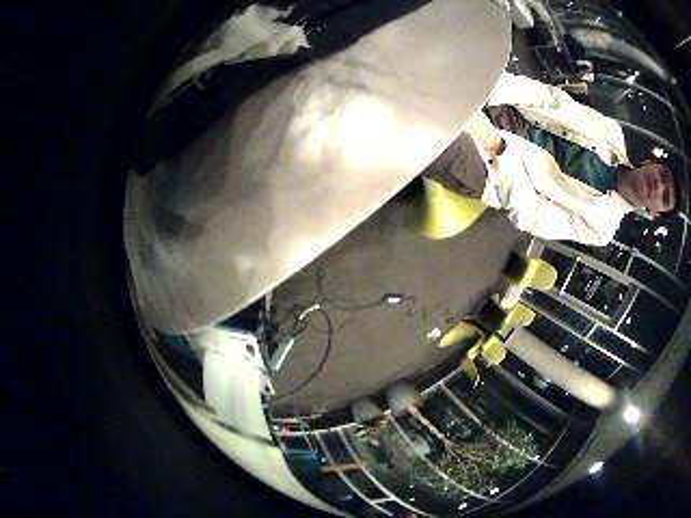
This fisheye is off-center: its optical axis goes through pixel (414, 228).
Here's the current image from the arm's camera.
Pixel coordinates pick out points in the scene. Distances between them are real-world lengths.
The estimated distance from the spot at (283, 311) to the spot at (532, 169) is 53 in.
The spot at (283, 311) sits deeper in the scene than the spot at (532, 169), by 14 in.
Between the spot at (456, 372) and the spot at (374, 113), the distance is 152 in.
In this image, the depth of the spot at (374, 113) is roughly 3 in.
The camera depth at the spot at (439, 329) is 73 in.
